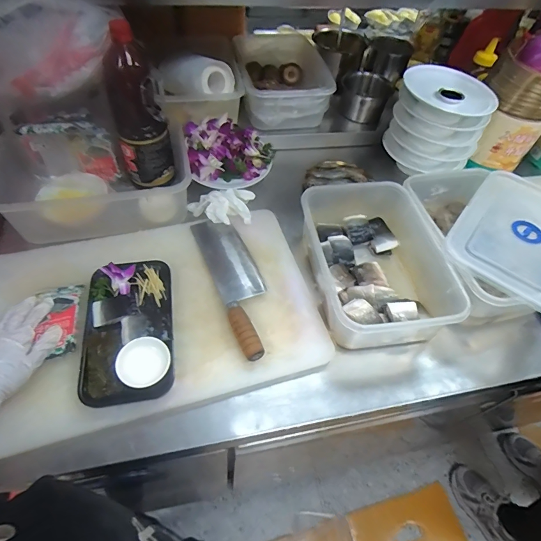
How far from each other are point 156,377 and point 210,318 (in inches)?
5.32

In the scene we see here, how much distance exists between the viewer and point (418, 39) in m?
1.047

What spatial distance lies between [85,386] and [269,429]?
0.266 metres

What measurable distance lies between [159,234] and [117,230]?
79mm

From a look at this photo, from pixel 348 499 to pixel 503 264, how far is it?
3.028 feet

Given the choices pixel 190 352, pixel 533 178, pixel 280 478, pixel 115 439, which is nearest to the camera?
pixel 115 439

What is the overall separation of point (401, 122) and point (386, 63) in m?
0.290

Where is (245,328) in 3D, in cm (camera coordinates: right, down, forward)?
(-3.9, 9.0, 58.5)

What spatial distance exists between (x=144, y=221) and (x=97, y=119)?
236 mm

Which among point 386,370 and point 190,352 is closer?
point 190,352

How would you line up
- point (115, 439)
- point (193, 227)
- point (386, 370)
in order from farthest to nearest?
point (193, 227) > point (386, 370) > point (115, 439)

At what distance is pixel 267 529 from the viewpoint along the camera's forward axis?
1.126 m

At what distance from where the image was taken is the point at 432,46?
1.027 metres

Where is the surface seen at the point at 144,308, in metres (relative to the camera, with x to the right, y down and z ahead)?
(-0.201, 0.059, 0.594)

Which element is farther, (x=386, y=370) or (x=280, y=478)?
(x=280, y=478)

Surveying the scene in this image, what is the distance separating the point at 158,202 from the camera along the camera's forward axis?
67.6cm

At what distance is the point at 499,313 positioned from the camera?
2.152ft

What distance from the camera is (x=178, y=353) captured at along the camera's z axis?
1.878ft

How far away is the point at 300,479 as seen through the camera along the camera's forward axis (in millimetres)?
1204

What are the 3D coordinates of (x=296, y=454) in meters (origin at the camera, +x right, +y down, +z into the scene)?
(0.080, 0.585, 1.224)

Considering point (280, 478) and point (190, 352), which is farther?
point (280, 478)

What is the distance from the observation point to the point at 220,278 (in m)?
0.655

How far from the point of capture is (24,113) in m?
0.628
